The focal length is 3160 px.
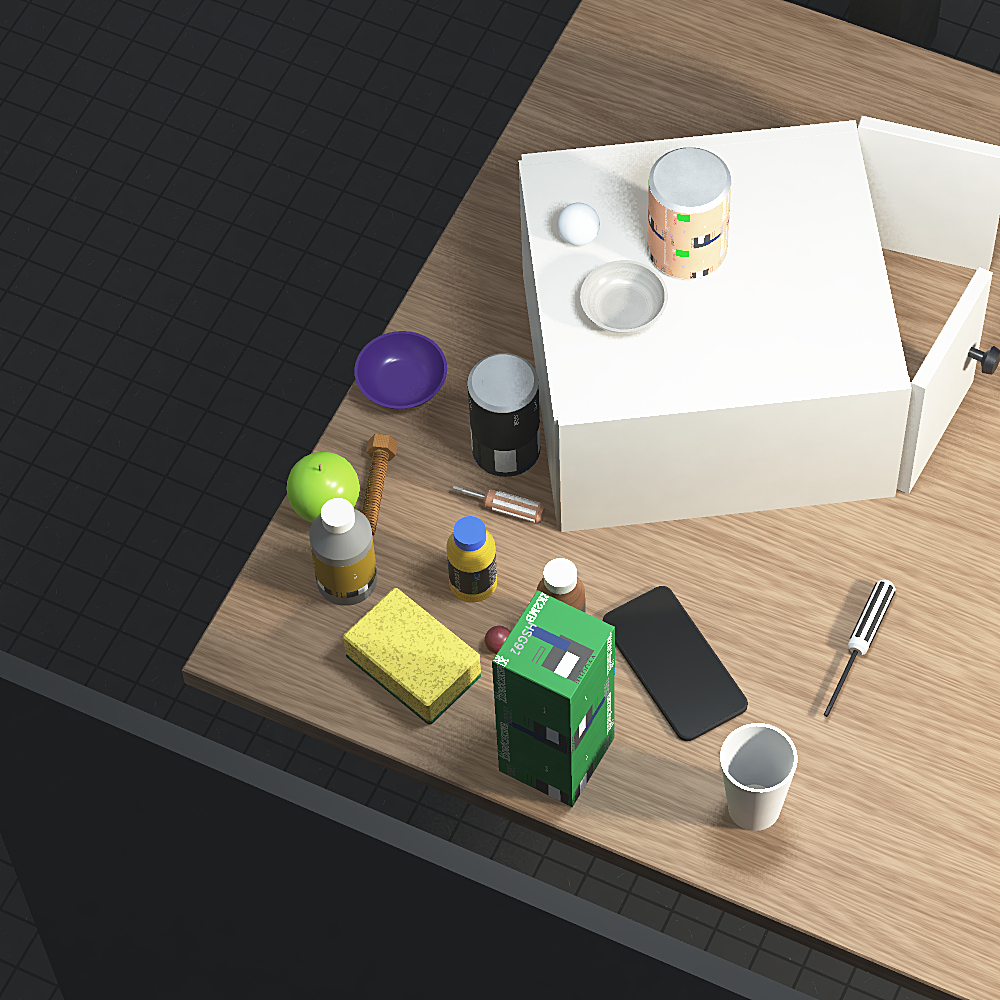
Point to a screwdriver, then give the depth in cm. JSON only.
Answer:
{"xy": [866, 628], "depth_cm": 290.3}

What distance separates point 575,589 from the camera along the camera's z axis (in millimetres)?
2843

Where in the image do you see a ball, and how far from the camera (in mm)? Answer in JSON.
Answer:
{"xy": [578, 224], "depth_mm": 2899}

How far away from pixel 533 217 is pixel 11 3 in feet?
5.930

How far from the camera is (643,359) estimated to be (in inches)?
112.71

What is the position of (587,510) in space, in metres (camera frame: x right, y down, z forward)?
(0.082, 0.010, 2.959)

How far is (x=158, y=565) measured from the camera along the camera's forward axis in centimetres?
404.6

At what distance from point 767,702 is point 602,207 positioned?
0.487 m

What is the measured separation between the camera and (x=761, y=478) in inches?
115.87

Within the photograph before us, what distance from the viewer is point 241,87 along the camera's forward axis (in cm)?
444.7

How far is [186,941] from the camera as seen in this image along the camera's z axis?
2.686 meters

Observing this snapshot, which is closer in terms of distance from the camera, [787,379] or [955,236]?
[787,379]

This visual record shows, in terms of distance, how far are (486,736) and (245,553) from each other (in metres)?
1.224

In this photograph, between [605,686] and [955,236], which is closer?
[605,686]

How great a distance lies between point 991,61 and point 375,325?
96.0 centimetres

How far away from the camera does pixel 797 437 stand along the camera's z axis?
2.888 m

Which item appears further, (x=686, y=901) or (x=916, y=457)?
(x=686, y=901)

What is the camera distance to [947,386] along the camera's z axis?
2.939 meters

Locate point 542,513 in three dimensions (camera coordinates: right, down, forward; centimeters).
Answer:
(4.0, 1.3, 298.6)
